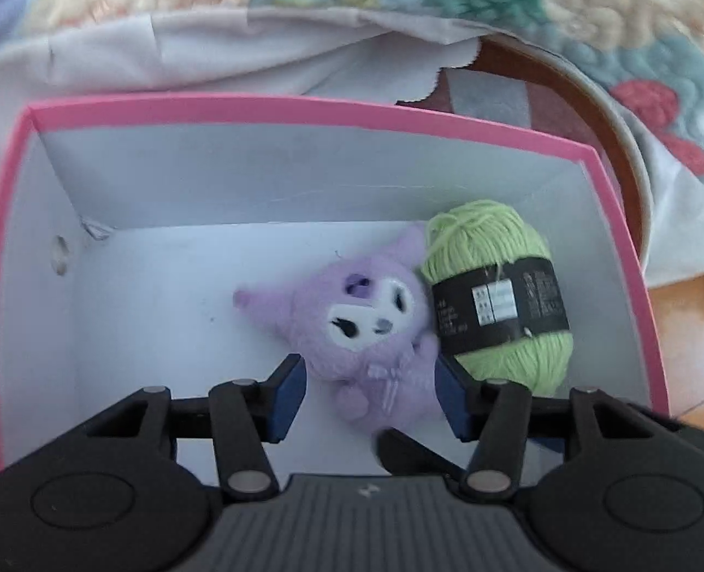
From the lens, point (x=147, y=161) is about 15 cm away.
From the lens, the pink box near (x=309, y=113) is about 15 cm away.
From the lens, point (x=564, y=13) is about 14 cm away.
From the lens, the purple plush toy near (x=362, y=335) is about 20 cm away.
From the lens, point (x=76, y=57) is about 13 cm away.
